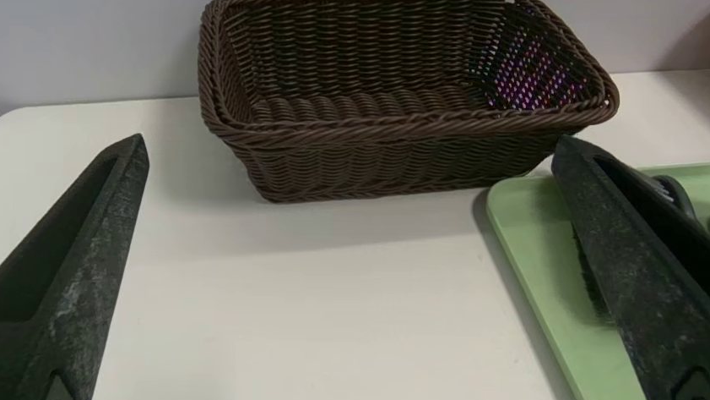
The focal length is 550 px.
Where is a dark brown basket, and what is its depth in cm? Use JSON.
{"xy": [398, 90], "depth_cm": 54.0}
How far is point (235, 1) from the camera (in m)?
0.473
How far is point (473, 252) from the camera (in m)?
0.399
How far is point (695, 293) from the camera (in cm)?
7.6
